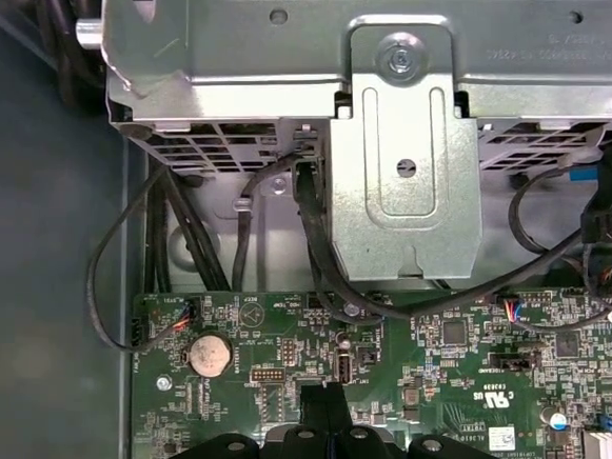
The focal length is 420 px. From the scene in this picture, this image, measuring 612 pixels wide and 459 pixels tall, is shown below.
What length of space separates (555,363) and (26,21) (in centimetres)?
26.7

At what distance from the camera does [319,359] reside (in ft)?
0.689

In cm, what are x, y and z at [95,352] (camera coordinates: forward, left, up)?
(17.6, 9.0, -5.2)

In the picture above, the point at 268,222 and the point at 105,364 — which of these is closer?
the point at 105,364

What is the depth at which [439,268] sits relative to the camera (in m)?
0.133

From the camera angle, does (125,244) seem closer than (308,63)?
No

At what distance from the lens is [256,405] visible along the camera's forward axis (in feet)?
0.680

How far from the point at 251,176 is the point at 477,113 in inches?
4.89

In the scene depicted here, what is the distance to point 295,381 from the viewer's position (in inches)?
8.21

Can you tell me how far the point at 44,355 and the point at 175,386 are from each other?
0.079 m

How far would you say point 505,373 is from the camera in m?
0.212

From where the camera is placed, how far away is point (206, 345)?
0.665 feet

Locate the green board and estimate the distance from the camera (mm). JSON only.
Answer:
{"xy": [228, 416], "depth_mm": 206}

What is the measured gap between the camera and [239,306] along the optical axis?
211 millimetres

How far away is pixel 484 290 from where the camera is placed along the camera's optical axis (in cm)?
20.5

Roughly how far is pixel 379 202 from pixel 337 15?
0.064 meters

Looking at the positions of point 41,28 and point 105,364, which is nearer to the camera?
point 41,28

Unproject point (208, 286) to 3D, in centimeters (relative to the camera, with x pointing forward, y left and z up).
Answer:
(22.0, 5.2, -3.0)
